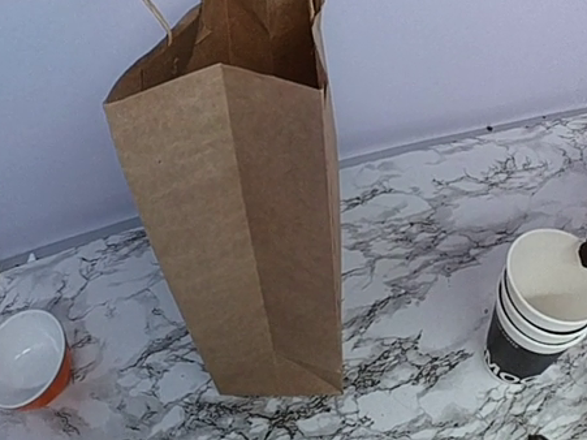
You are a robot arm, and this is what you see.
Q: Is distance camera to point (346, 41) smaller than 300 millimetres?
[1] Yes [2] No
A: [2]
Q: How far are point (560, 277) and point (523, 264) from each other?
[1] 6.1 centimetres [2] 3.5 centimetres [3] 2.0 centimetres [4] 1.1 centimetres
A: [2]
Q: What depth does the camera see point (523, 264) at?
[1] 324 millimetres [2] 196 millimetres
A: [1]
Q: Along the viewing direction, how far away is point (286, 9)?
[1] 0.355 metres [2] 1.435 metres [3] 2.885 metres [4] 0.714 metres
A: [1]
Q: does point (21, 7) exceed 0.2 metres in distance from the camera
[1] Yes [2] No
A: [1]
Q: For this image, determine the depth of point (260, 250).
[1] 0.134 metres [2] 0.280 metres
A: [2]
